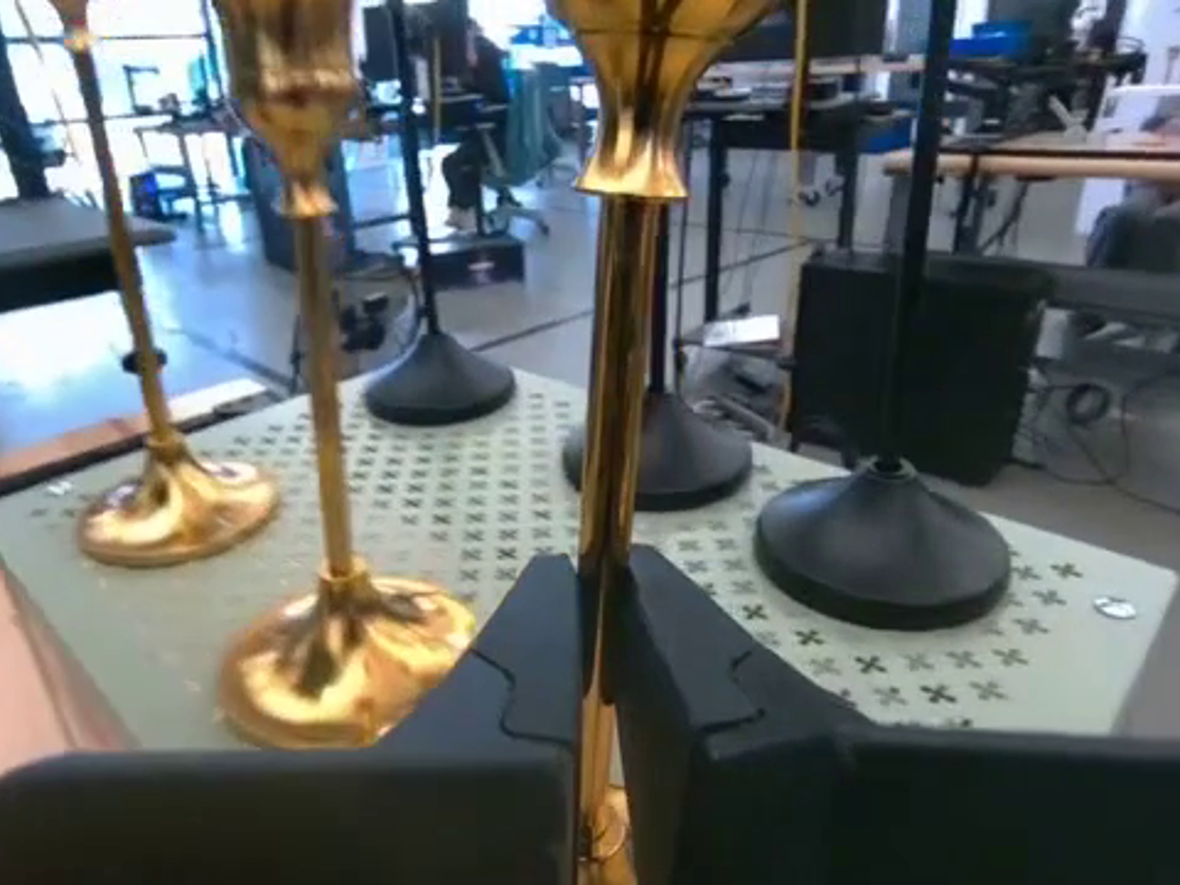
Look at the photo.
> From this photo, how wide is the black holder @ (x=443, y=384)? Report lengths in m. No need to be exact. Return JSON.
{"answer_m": 0.06}
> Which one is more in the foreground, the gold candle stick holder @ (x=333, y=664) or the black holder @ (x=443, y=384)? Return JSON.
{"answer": "gold candle stick holder"}
